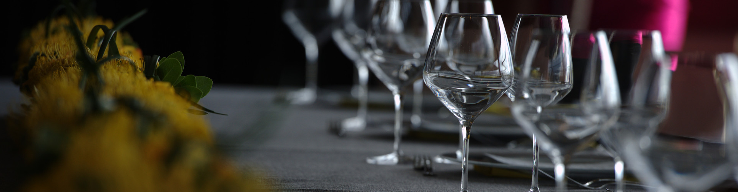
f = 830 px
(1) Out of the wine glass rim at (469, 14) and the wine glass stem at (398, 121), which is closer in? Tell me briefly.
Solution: That's the wine glass rim.
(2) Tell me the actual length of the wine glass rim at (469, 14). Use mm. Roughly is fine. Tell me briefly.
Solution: Estimated 67 mm.
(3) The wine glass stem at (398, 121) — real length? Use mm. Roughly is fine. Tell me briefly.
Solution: It's about 99 mm long.
